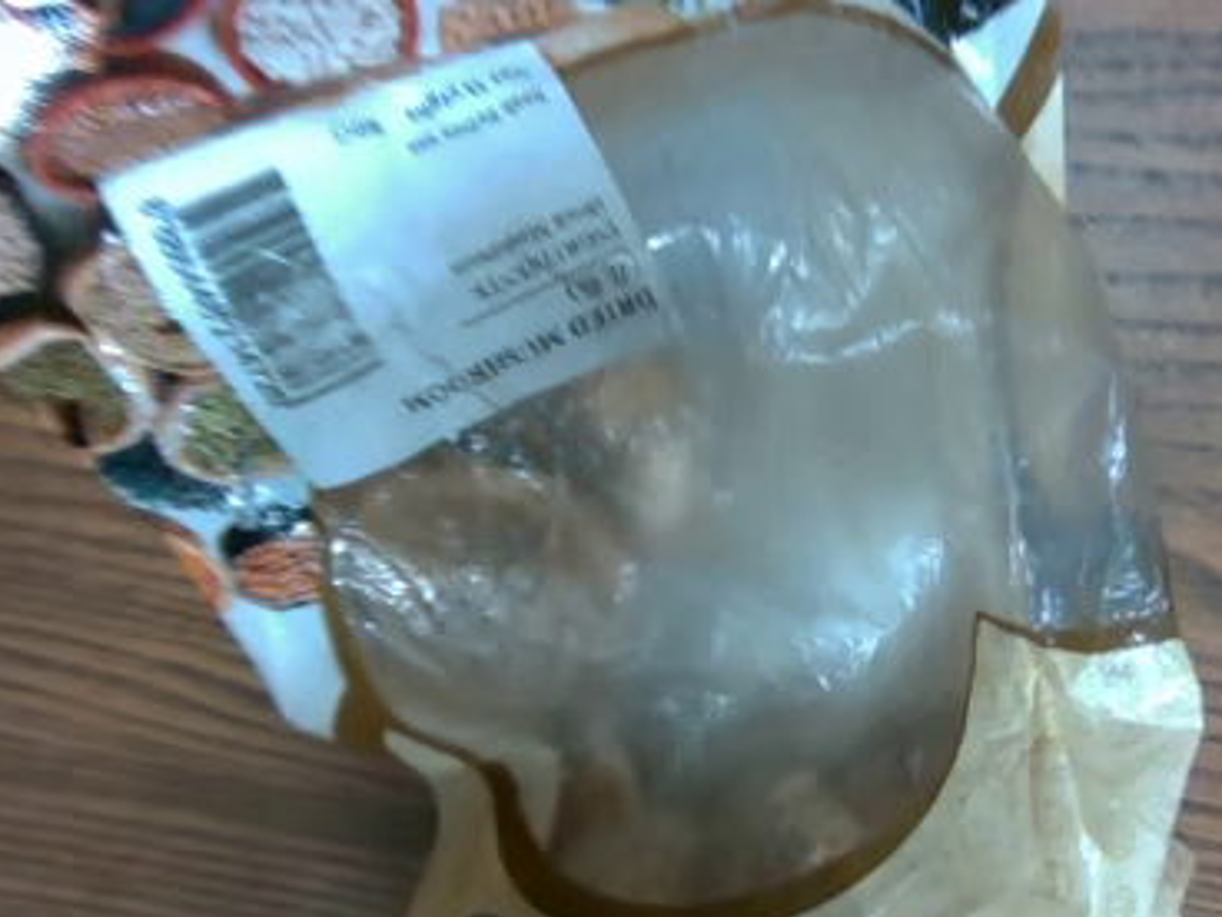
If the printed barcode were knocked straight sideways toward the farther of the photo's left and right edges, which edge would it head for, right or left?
right

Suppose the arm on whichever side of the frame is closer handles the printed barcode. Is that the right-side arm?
no

